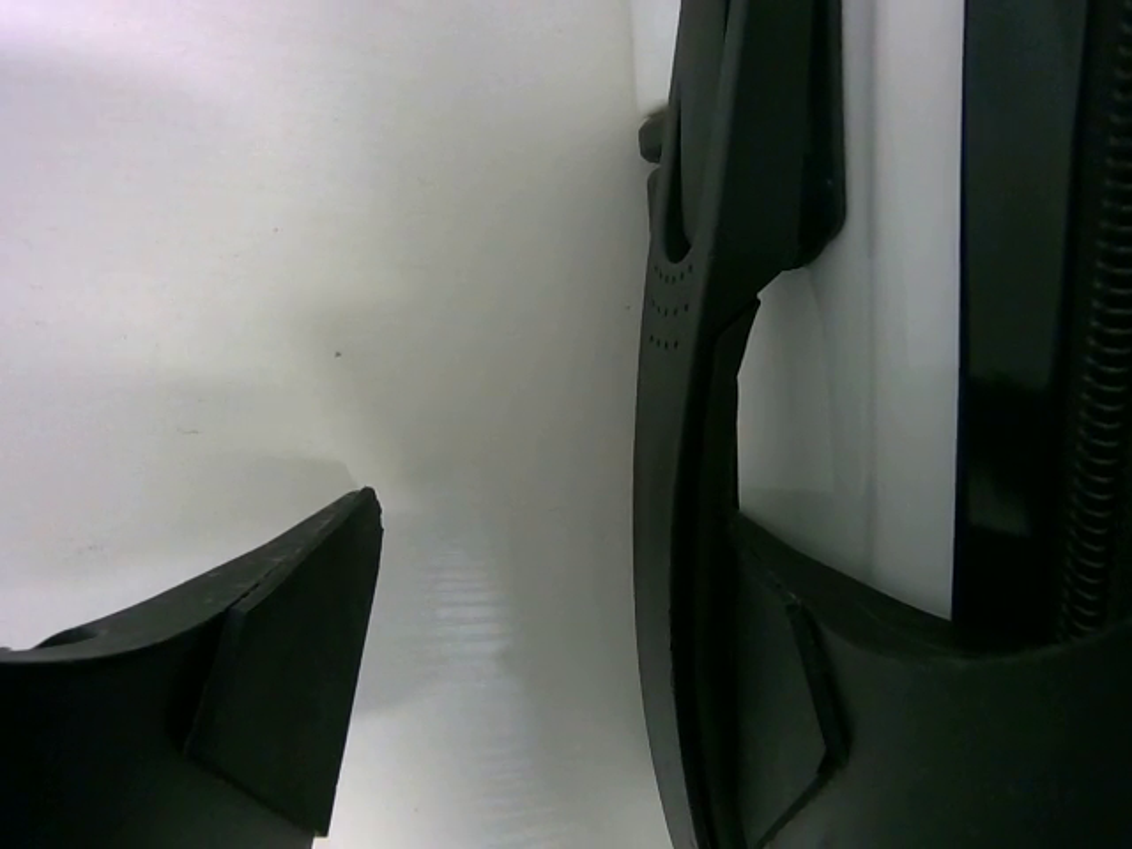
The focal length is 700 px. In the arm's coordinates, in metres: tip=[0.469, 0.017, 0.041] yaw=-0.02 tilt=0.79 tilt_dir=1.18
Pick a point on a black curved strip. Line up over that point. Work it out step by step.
Black curved strip: pixel (681, 443)
Where the gripper would land: (509, 485)
Error right in the image ≈ 0.009 m
Error up in the image ≈ 0.021 m
Image right, in the arm's axes = (cos(yaw), sin(yaw)) = (cos(-0.02), sin(-0.02)) = (1.000, -0.020)
Image up, in the arm's axes = (-sin(yaw), cos(yaw)) = (0.020, 1.000)
Move = error right × image right + error up × image up = 0.009 × (1.000, -0.020) + 0.021 × (0.020, 1.000) = (0.009, 0.021) m
New position = tip + move = (0.469, 0.017) + (0.009, 0.021) = (0.478, 0.038) m
Distance to move = √(0.009² + 0.021²) = 0.023 m
Already lined up (within 0.02 m)? 0.023 ≥ 0.02, so no
